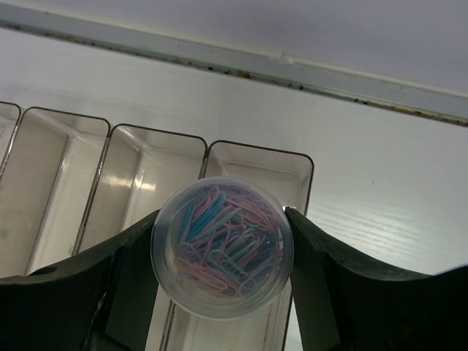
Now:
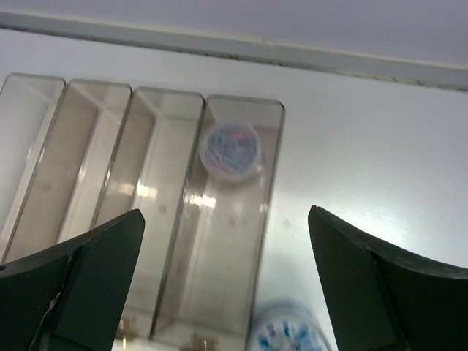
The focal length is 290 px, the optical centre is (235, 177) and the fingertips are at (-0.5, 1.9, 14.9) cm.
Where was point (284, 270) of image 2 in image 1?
out of view
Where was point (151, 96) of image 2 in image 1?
[135, 131]
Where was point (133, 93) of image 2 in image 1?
[112, 130]
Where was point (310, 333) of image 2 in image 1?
out of view
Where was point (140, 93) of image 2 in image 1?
[122, 128]
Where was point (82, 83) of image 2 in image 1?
[45, 110]
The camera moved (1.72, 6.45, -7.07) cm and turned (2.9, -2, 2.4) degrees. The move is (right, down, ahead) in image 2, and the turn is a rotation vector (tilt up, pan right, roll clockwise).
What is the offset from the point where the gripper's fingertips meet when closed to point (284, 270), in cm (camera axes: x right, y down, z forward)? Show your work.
Match in image 1: out of view, so can't triangulate
Depth ≈ 28.8 cm
Right of the camera = (x - centre x) · depth / focal length = (284 - 235) · 28.8 / 290 = 4.9 cm
Down from the camera = (y - centre y) · depth / focal length = (270 - 177) · 28.8 / 290 = 9.2 cm
From the fingertips = (right, down, depth) - fingertips = (4.9, 9.2, 28.8) - (-0.5, 1.9, 14.9) = (5.4, 7.3, 13.9) cm
Between the fingers? no
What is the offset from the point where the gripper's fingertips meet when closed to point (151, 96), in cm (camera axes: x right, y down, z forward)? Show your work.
Match in image 1: (135, 131)
Lens distortion: small
With the camera's turn undone = (135, 131) rotated by (-2.9, 2, -2.4) degrees = (145, 150)
Disparity in y = 150 - 96 = 54 px
Pixels from centre = 150 - 177 = -27 px
Depth = (focal length · move down - pixels from centre · move ahead) / disparity = (290 · 6.45 - (-27) · (-7.07)) / 54 = (1870.5 - 190.89) / 54 = 1679.61 / 54 = 31.1 cm
Right of the camera = (x - centre x) · depth / focal length = (151 - 235) · 31.1 / 290 = -9.0 cm
Down from the camera = (y - centre y) · depth / focal length = (96 - 177) · 31.1 / 290 = -8.7 cm
From the fingertips = (right, down, depth) - fingertips = (-9.0, -8.7, 31.1) - (-0.5, 1.9, 14.9) = (-8.5, -10.6, 16.2) cm
Between the fingers? no
